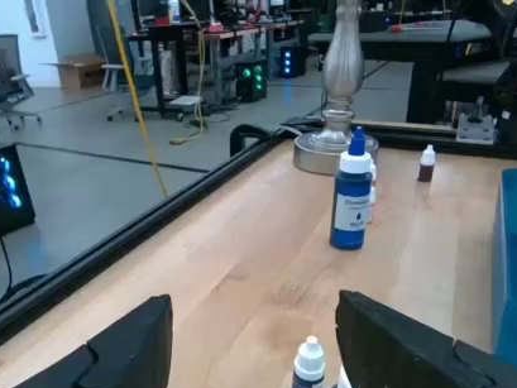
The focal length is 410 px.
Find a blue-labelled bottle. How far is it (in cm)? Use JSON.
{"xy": [352, 194], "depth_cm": 38.5}
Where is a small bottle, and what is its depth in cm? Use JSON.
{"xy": [309, 362], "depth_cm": 23.4}
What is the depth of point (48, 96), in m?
4.249
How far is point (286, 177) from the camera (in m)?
0.574
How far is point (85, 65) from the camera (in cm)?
421.8
